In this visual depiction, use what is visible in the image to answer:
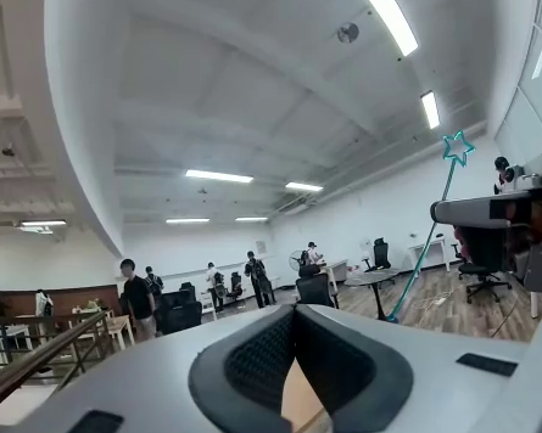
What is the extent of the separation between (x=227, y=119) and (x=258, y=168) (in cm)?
175.6

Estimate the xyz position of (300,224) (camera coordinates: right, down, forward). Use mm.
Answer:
(1051, 289, 6565)

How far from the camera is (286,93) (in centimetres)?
274.2

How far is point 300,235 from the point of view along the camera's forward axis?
6535 mm

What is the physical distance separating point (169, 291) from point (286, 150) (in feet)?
17.791

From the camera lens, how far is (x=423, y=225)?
3.591 m

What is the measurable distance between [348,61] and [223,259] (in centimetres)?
661.0

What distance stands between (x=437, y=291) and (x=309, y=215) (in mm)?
4503

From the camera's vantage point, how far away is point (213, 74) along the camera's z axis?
7.176ft

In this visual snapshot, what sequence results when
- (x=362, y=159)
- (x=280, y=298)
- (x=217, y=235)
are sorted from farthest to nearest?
(x=217, y=235) > (x=280, y=298) > (x=362, y=159)

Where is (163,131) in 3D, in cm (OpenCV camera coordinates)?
(-184.7, -141.7, 279.1)

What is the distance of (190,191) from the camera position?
4753 millimetres

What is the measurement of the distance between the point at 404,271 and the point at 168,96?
20.130ft

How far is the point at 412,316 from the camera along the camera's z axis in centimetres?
188.1

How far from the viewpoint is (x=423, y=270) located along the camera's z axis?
3584 millimetres

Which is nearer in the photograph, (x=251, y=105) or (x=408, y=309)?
(x=408, y=309)

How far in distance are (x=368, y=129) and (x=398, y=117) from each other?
82.2 centimetres

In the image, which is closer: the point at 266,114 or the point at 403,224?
the point at 266,114

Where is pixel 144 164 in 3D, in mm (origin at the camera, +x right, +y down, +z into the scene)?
(-2566, -1021, 3322)

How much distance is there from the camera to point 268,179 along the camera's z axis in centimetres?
507.3

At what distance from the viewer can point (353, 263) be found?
4.951 m

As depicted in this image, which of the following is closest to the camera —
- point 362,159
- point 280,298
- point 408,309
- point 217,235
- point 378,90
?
point 408,309

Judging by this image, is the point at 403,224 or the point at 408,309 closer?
the point at 408,309
